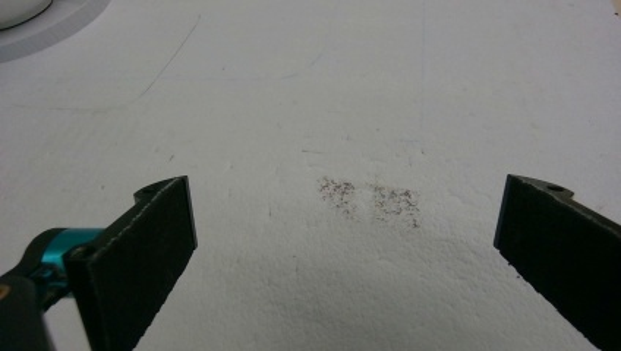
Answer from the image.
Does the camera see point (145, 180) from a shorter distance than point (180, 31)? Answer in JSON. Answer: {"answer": true}
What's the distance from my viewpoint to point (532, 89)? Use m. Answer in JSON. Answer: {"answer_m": 0.184}
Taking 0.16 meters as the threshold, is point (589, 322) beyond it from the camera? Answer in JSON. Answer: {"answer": false}
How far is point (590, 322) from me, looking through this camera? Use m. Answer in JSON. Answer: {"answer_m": 0.066}
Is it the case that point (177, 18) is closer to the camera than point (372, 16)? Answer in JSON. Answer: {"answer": false}
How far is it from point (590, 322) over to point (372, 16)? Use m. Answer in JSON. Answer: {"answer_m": 0.246}
